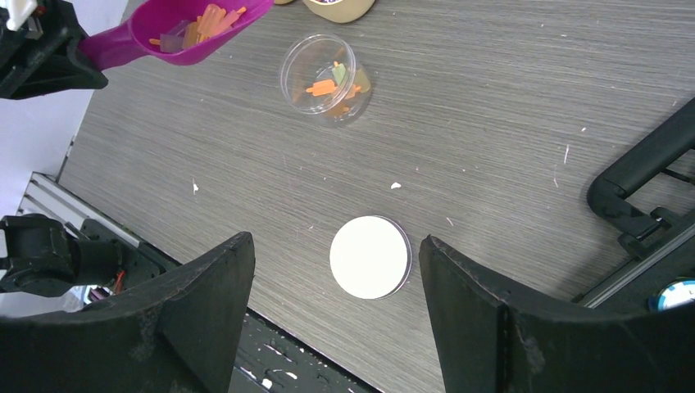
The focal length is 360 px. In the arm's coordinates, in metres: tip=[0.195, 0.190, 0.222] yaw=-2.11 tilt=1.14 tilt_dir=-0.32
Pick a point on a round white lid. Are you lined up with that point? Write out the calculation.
Round white lid: pixel (370, 256)
Spot straight below the gripper: (432, 264)
Gap right in the image ≈ -0.058 m
Gap up in the image ≈ 0.008 m
Image right, in the arm's axes = (cos(yaw), sin(yaw)) = (cos(-2.11), sin(-2.11)) = (-0.513, -0.858)
Image up, in the arm's axes = (-sin(yaw), cos(yaw)) = (0.858, -0.513)
Move = gap right × image right + gap up × image up = -0.058 × (-0.513, -0.858) + 0.008 × (0.858, -0.513) = (0.037, 0.046) m
Target = tip + move = (0.195, 0.190) + (0.037, 0.046) = (0.232, 0.236) m
Length of the move = √(0.037² + 0.046²) = 0.059 m
Lined up (within 0.02 m)? 0.059 ≥ 0.02, so no
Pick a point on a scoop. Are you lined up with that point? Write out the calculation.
Scoop: pixel (188, 20)
Spot straight below the gripper: (432, 264)
Gap right in the image ≈ -0.172 m
Gap up in the image ≈ 0.209 m
Image right, in the arm's axes = (cos(yaw), sin(yaw)) = (cos(-2.11), sin(-2.11)) = (-0.513, -0.858)
Image up, in the arm's axes = (-sin(yaw), cos(yaw)) = (0.858, -0.513)
Move = gap right × image right + gap up × image up = -0.172 × (-0.513, -0.858) + 0.209 × (0.858, -0.513) = (0.268, 0.040) m
Target = tip + move = (0.195, 0.190) + (0.268, 0.040) = (0.463, 0.230) m
Length of the move = √(0.268² + 0.040²) = 0.271 m
Lined up (within 0.02 m)? 0.271 ≥ 0.02, so no
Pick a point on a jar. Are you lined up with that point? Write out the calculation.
Jar: pixel (324, 78)
Spot straight below the gripper: (432, 264)
Gap right in the image ≈ -0.106 m
Gap up in the image ≈ 0.210 m
Image right, in the arm's axes = (cos(yaw), sin(yaw)) = (cos(-2.11), sin(-2.11)) = (-0.513, -0.858)
Image up, in the arm's axes = (-sin(yaw), cos(yaw)) = (0.858, -0.513)
Move = gap right × image right + gap up × image up = -0.106 × (-0.513, -0.858) + 0.210 × (0.858, -0.513) = (0.235, -0.017) m
Target = tip + move = (0.195, 0.190) + (0.235, -0.017) = (0.430, 0.173) m
Length of the move = √(0.235² + (-0.017)²) = 0.236 m
Lined up (within 0.02 m)? 0.236 ≥ 0.02, so no
